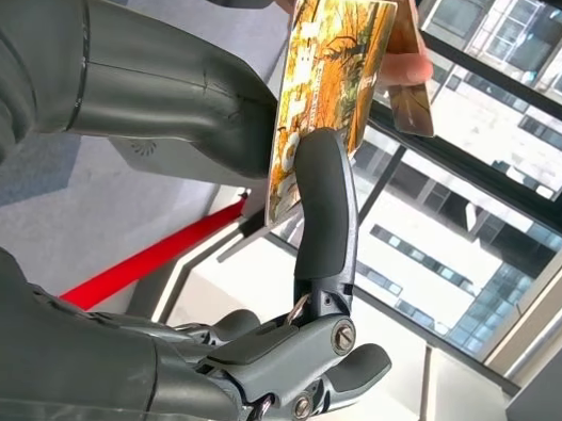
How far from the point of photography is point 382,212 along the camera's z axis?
3.621 m

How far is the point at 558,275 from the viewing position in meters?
3.283

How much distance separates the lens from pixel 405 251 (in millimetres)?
3636

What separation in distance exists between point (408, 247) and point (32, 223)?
2.650 m

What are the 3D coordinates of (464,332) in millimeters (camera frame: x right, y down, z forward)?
(1497, 990, 3684)

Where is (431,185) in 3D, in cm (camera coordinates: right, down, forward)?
(115.6, -18.9, 346.7)

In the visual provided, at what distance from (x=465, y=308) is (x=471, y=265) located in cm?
36.7

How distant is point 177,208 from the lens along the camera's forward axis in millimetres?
3299

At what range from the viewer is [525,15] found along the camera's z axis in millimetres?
2841

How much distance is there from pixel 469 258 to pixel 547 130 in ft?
3.601

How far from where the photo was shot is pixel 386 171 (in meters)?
3.475

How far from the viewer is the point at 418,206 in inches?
138.83

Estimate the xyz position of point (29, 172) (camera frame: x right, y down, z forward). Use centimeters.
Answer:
(-95.3, -14.7, 178.1)

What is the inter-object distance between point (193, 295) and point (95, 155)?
56.75 inches

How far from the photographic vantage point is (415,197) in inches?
138.86

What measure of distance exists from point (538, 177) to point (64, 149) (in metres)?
2.951

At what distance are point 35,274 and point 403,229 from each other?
2.537 meters

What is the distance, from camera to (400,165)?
3.508 meters
